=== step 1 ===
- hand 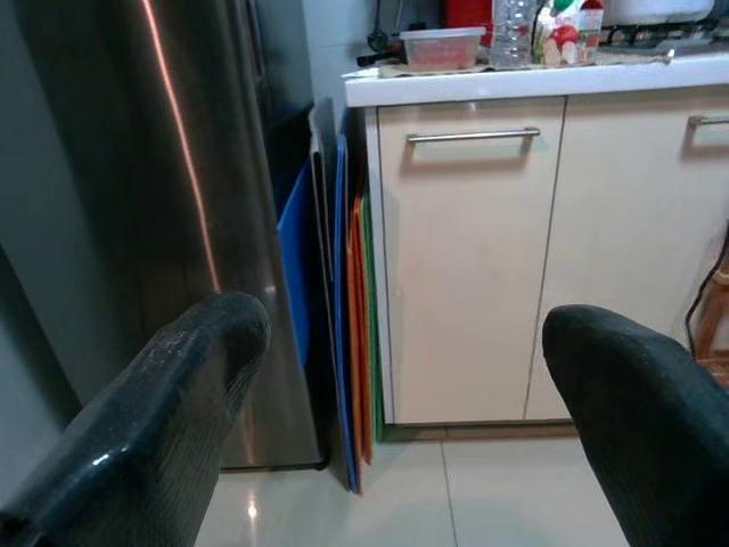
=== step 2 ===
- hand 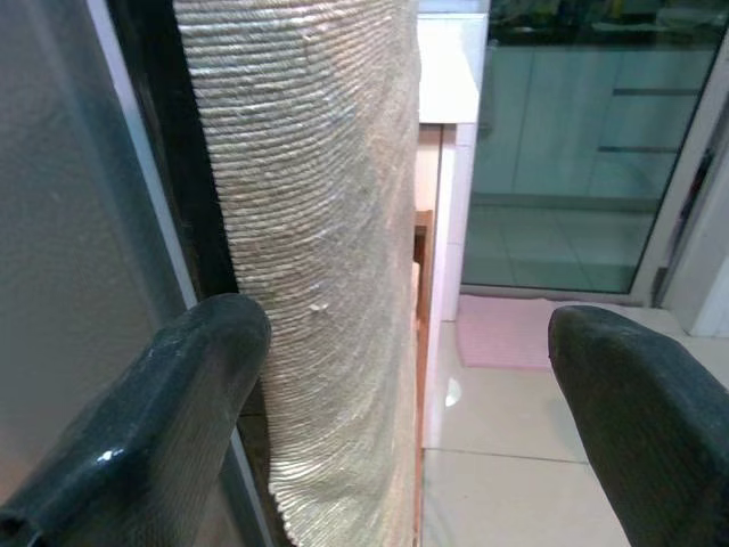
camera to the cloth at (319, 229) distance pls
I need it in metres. 0.103m
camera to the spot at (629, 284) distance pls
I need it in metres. 1.289m
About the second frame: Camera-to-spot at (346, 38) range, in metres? 0.099m
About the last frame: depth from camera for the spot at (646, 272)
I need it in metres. 1.239m
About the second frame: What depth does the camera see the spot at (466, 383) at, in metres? 1.080m
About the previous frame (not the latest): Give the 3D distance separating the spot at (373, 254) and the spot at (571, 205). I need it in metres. 0.338m
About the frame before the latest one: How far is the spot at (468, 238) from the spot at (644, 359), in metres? 0.730m
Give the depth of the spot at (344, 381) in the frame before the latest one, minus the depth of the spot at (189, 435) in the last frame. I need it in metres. 0.734m
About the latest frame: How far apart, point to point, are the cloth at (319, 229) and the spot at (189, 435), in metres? 0.052m
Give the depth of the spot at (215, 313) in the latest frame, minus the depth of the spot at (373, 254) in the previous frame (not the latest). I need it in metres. -0.716m
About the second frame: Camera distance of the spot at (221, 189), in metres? 0.092m
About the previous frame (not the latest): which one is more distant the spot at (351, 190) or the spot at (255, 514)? the spot at (255, 514)
